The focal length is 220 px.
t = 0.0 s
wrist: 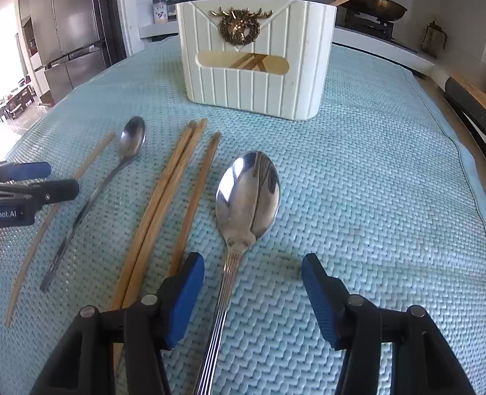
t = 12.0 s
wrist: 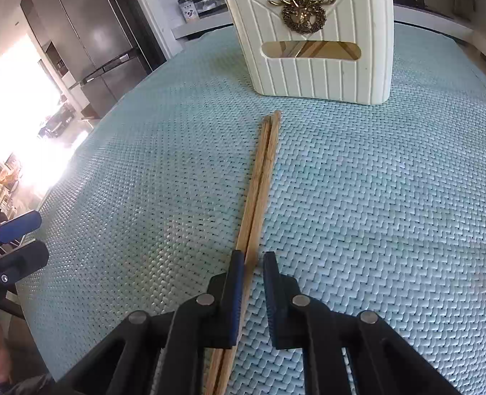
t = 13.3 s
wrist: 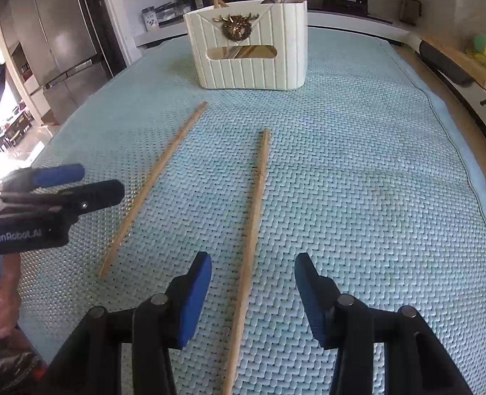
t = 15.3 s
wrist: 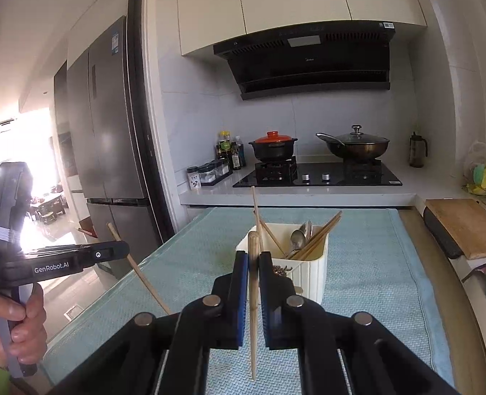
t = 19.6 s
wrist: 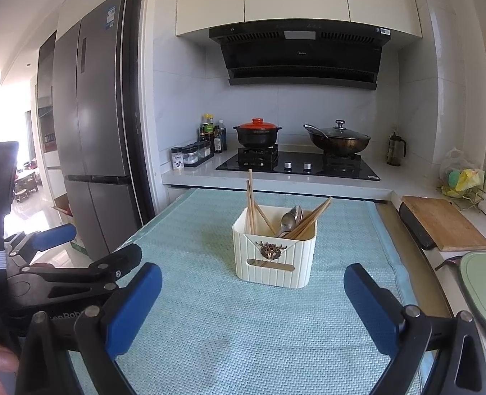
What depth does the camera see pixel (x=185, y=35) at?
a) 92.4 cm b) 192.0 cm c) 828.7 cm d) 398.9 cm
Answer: a)
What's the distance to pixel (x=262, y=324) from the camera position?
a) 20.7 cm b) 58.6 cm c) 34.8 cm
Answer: c)
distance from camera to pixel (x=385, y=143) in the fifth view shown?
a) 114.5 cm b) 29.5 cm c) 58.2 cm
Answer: a)
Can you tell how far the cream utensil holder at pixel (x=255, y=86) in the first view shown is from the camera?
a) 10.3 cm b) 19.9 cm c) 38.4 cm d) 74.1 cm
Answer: b)
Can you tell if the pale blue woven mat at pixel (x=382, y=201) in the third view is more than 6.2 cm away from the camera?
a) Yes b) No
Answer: a)
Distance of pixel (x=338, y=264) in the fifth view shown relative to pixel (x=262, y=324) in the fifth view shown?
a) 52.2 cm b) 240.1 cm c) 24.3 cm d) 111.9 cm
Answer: c)
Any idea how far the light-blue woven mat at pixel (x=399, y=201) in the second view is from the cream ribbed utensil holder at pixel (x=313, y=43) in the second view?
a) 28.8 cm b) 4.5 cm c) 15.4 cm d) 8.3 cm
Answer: c)
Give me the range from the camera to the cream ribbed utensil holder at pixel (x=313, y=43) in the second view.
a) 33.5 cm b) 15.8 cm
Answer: b)
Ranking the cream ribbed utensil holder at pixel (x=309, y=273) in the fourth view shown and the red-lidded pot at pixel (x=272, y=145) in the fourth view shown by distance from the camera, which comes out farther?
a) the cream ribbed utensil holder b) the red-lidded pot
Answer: b)
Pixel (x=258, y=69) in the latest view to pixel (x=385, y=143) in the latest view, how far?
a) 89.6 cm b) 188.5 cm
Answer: a)
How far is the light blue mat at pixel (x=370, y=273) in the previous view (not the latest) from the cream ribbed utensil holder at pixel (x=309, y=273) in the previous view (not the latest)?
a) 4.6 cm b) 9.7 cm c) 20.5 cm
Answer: c)
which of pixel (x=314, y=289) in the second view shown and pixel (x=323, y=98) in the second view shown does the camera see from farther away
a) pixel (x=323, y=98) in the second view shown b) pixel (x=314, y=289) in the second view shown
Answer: a)
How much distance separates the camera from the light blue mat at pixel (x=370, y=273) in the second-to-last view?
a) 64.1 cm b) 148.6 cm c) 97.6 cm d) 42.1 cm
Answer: d)
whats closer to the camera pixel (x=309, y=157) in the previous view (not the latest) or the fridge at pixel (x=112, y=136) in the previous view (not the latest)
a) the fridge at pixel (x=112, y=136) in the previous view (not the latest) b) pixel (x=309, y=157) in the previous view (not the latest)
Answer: a)
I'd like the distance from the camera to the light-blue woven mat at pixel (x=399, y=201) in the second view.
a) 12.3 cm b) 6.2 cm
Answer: a)
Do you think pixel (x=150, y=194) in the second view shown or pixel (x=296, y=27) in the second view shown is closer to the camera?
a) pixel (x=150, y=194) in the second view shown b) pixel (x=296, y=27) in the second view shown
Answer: b)
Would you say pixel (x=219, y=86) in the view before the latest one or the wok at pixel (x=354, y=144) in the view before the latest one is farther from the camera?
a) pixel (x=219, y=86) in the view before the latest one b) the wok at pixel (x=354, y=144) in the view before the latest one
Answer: a)
